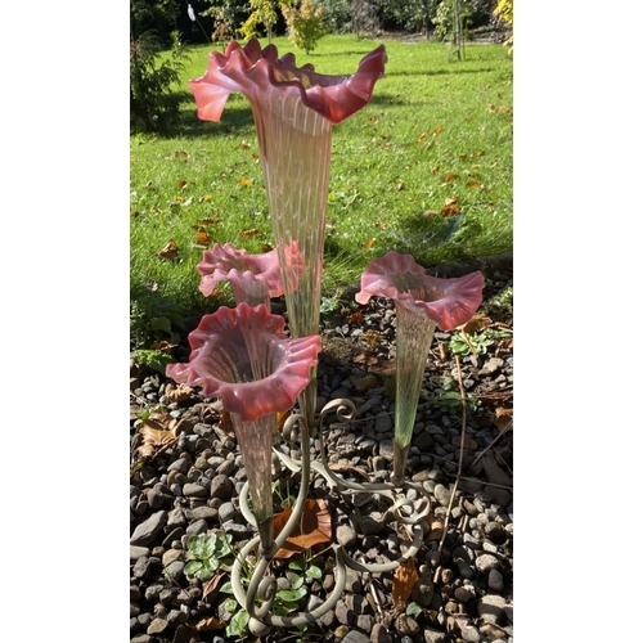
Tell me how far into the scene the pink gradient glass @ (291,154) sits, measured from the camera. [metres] Roughly 0.734 m
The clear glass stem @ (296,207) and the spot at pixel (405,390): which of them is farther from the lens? The spot at pixel (405,390)
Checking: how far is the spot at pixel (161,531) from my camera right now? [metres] Roughly 0.995 m
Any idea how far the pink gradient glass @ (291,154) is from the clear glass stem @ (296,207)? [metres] Roughly 0.046 m
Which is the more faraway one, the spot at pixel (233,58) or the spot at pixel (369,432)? The spot at pixel (369,432)
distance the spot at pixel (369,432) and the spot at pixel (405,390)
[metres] Roughly 0.242 m
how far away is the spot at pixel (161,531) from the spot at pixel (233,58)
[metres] Roughly 0.540 m
